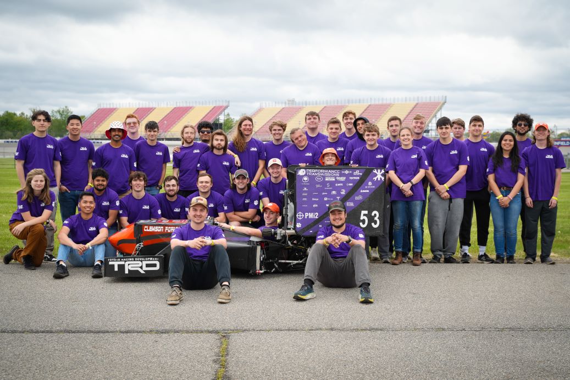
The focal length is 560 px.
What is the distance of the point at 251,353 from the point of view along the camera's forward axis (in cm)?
465

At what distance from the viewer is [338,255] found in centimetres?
707

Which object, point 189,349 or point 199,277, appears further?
point 199,277

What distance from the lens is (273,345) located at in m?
4.85

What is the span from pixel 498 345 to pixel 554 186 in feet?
15.0

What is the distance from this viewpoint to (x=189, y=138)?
9406mm

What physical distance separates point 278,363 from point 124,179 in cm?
557

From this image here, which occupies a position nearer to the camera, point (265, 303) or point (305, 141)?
point (265, 303)

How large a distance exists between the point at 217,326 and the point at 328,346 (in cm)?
117

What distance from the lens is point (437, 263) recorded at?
863 cm

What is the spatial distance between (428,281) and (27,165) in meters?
6.27

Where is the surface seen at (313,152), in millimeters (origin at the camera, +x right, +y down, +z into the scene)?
(457, -607, 8898)

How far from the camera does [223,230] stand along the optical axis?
7.67 meters

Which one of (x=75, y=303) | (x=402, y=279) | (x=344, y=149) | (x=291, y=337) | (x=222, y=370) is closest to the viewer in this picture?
(x=222, y=370)

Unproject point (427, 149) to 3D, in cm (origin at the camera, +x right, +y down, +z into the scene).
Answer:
(226, -64, 884)

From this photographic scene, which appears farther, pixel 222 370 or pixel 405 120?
pixel 405 120

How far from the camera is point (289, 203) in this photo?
7.93 meters

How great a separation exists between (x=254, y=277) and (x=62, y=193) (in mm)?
3660

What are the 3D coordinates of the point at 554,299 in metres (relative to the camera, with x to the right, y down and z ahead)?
(3.13, 1.27, 6.45)

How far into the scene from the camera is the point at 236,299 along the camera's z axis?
643 cm

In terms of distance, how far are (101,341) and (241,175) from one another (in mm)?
3857

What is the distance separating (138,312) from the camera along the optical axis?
586cm

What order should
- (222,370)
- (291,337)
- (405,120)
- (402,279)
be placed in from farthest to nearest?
(405,120) > (402,279) > (291,337) > (222,370)
